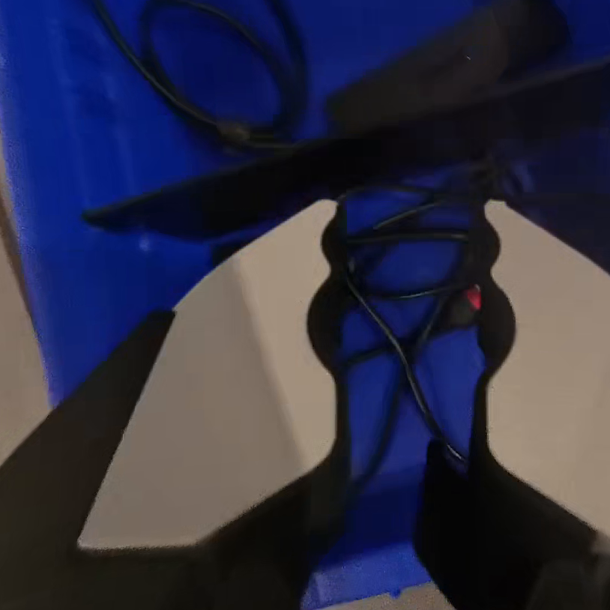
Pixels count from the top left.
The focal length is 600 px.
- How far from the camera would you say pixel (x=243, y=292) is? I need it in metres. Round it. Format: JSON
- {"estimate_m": 0.10}
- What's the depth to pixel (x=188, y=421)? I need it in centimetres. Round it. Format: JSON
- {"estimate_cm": 8}
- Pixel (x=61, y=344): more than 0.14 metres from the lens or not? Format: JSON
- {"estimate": true}
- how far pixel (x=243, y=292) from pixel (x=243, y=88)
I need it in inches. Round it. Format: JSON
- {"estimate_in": 8}
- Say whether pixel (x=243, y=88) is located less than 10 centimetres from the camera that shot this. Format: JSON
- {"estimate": false}
